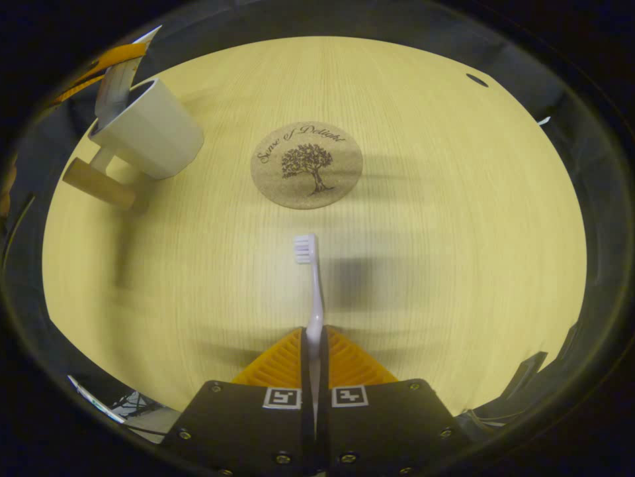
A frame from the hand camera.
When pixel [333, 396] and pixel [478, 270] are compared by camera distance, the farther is pixel [478, 270].
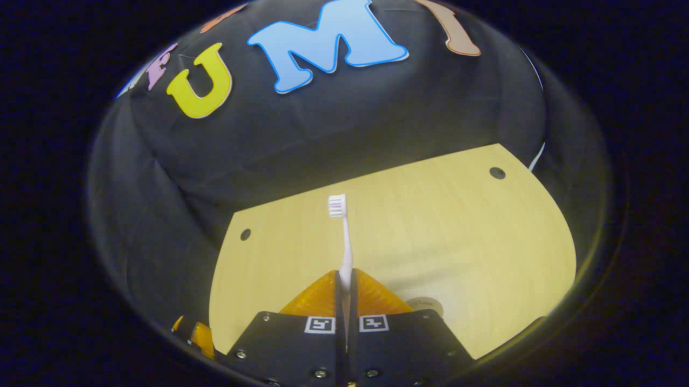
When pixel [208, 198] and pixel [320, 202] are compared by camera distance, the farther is pixel [208, 198].
